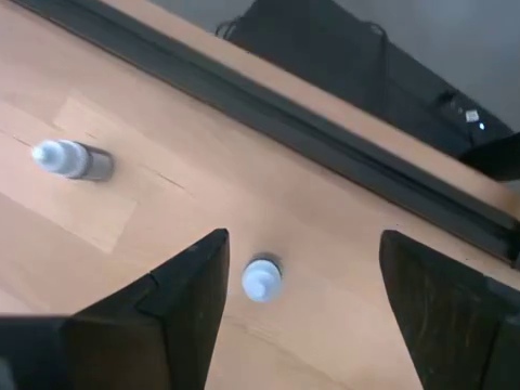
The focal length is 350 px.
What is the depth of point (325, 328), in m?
0.191
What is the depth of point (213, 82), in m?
0.180
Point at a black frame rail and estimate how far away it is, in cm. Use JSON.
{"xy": [519, 242], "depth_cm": 17.5}
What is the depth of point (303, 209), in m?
0.193
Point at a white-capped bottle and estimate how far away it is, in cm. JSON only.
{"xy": [74, 160], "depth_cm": 16.2}
